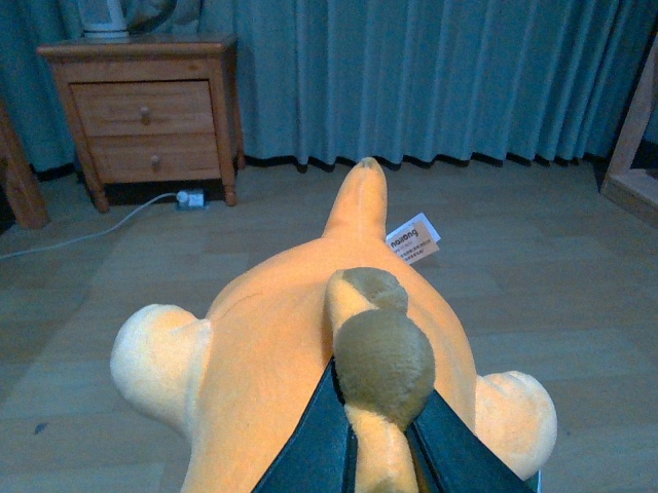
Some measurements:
Q: depth check: the olive bump at pixel x=384, y=366 vs the plush toy at pixel x=308, y=348, which is farther
Use a full sentence.
A: Out of the olive bump at pixel x=384, y=366 and the plush toy at pixel x=308, y=348, the one further from the camera is the plush toy.
Q: Can you tell how far point x=387, y=419 is from the camera? Tell me briefly.
A: Point x=387, y=419 sits 2.8 inches from the camera.
Q: camera to point x=24, y=387 distance pls
Tell me briefly.
A: Point x=24, y=387 appears at a camera distance of 29.8 inches.
Q: Quick sanity check: point x=326, y=43 more than 80 inches out from the camera? Return a boolean.
A: false
Q: Can you tell how far point x=471, y=24 is from the camera? Use a full sentence.
A: From the viewpoint of this photo, point x=471, y=24 is 54.3 inches away.
Q: Compare the depth of point x=102, y=424 and point x=375, y=171; which is closer to the camera? Use a full sentence.
A: For point x=102, y=424 versus point x=375, y=171, closer to the camera is point x=375, y=171.
